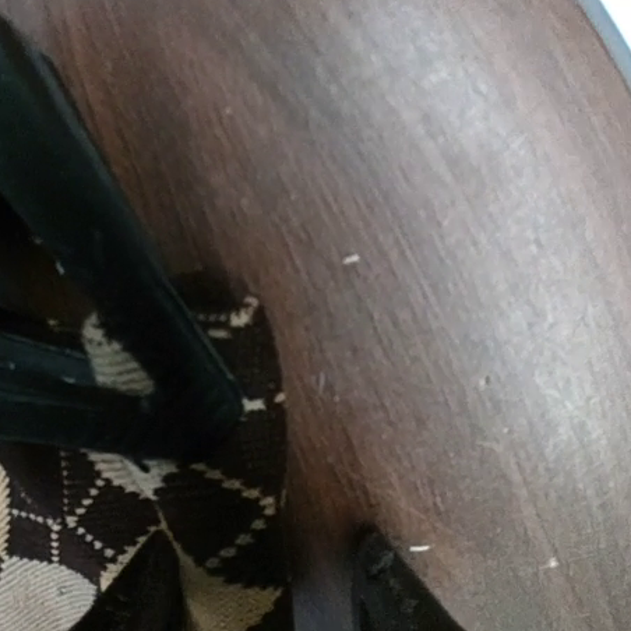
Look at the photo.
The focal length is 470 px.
Operator: Is the gripper more to the left than the patterned fabric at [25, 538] is?
Robot: No
